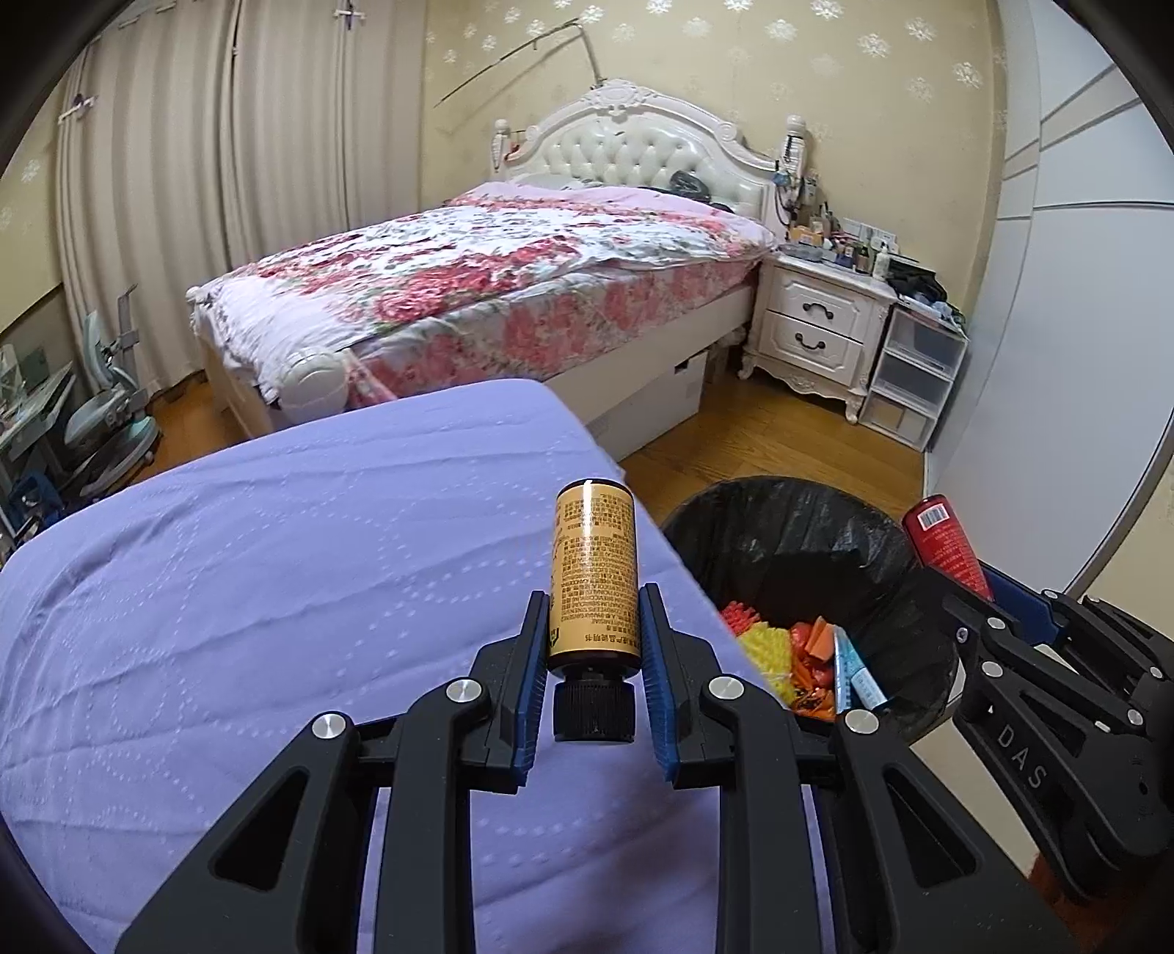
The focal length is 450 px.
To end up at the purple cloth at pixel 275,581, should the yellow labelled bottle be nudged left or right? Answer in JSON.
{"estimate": "left"}
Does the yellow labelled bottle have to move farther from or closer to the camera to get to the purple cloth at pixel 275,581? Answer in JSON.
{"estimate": "farther"}
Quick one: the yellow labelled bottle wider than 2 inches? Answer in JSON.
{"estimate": false}
